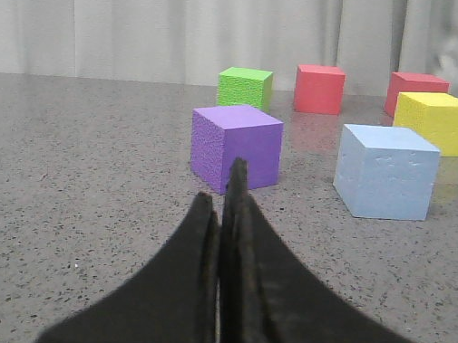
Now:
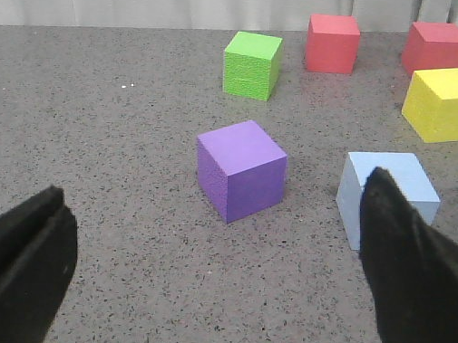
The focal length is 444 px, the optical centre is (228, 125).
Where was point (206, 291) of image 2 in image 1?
hidden
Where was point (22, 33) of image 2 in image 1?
[21, 78]
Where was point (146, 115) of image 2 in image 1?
[138, 127]
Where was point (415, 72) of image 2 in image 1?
[400, 94]
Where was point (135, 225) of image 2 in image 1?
[122, 192]
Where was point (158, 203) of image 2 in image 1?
[148, 179]
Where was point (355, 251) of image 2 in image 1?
[358, 218]
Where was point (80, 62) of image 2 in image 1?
[75, 95]
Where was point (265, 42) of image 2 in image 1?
[257, 72]
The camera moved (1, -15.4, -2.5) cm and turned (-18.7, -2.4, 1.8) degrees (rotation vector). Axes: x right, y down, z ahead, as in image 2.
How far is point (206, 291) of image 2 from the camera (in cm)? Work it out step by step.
Match in image 1: hidden, so can't triangulate
Depth by eye ≈ 34.6 cm
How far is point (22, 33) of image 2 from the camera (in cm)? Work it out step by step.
Match in image 1: (21, 78)
Lens distortion: small
With the camera's turn undone = (21, 78) rotated by (18.7, 2.4, -1.8) degrees = (22, -70)
Parallax in y = -70 − 33 = -103 px
Pixels from centre = -70 − 125 = -195 px
Depth = (focal length × move down − pixels from centre × move ahead) / parallax = (444 × (-15.4) − (-195) × (-2.5)) / (-103) = (-6837.6 − 487.5) / (-103) = -7325.1 / (-103) = 71.1 cm
